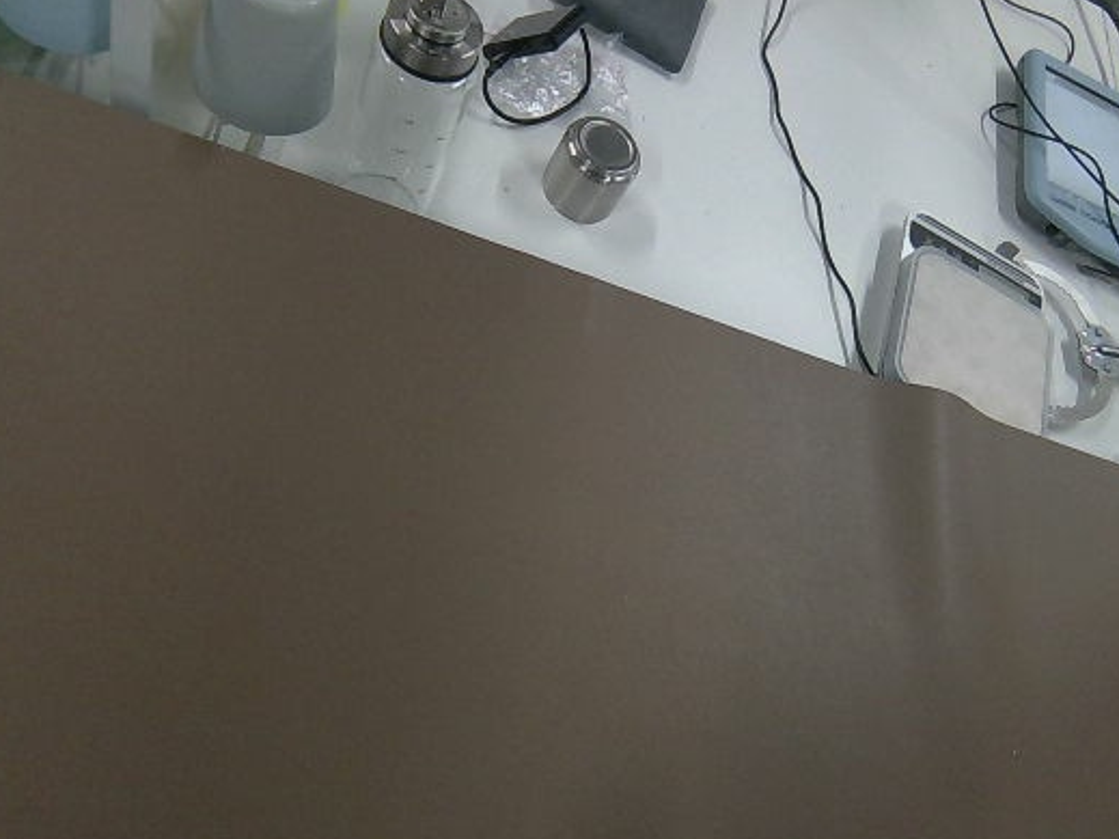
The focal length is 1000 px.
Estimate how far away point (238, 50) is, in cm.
49.8
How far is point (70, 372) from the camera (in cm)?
43.1
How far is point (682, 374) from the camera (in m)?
0.565
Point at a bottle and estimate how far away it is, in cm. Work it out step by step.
Location: (419, 76)
Endpoints: (371, 58), (466, 89)
Apparent span = √((466 - 371)² + (89 - 58)²) = 100 px
True span ≈ 5.0 cm
Depth = focal length · true span / apparent span = 1000 · 5.0 / 100 = 50.0 cm
